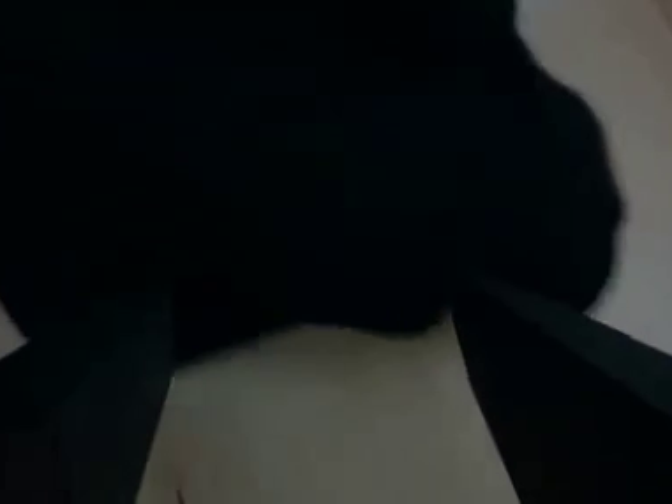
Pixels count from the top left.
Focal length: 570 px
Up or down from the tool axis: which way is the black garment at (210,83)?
up
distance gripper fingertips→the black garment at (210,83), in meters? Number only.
0.065
